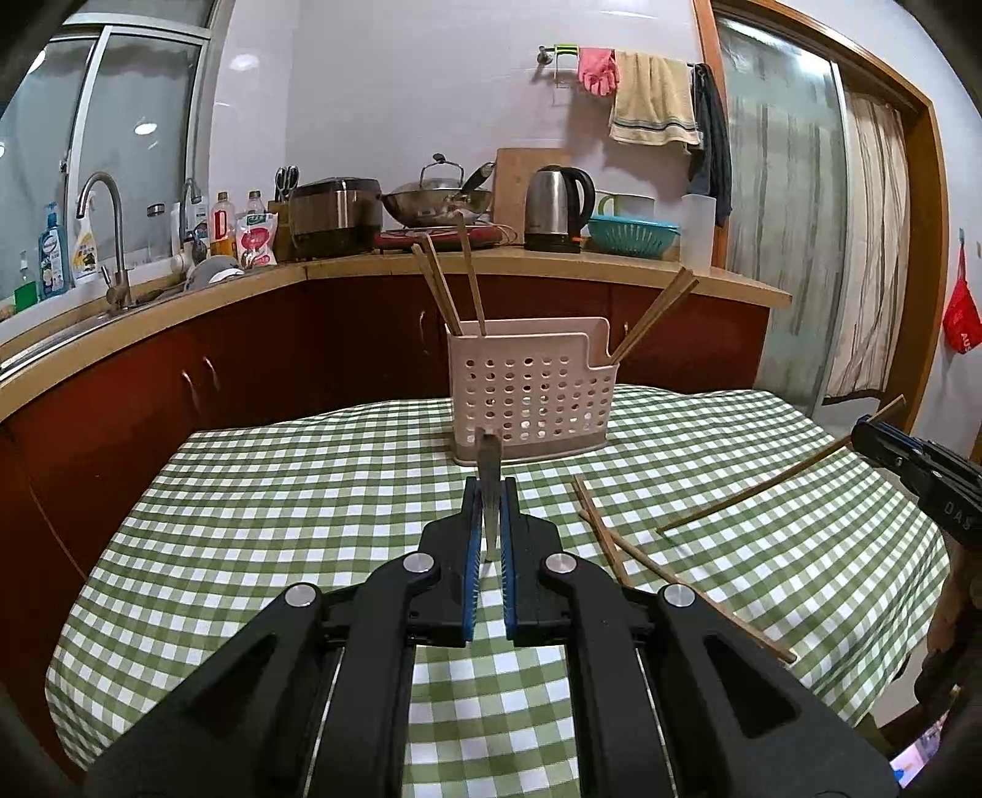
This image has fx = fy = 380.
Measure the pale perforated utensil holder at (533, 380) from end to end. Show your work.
Real size ≈ 15.6 cm
Opposite edges: (531, 318), (537, 459)
Apparent size = sqrt((537 - 531)^2 + (459 - 318)^2) = 141 px
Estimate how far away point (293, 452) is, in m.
0.419
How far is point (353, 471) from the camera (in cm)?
39.1
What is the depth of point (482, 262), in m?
0.728
